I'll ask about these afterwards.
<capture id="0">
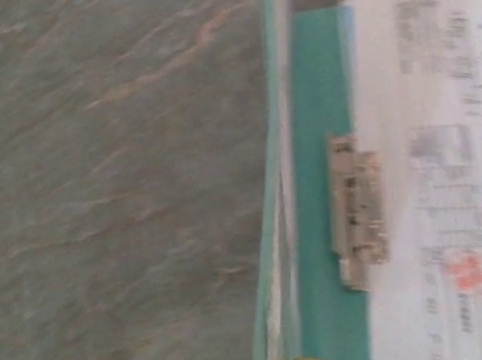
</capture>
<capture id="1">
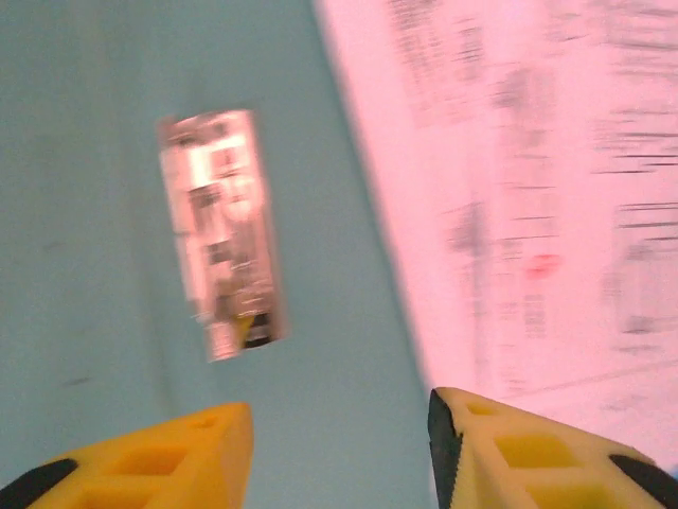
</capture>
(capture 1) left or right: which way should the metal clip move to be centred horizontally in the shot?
Right.

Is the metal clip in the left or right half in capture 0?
Right.

